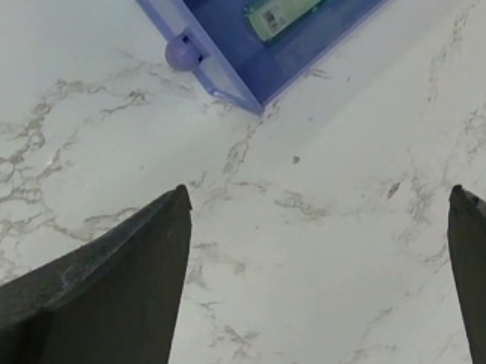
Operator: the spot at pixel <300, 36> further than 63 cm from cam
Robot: no
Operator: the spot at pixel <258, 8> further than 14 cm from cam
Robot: yes
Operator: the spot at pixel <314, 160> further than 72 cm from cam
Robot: no
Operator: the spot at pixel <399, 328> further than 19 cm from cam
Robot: yes
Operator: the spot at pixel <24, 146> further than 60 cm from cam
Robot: no
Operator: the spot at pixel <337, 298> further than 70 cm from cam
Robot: no
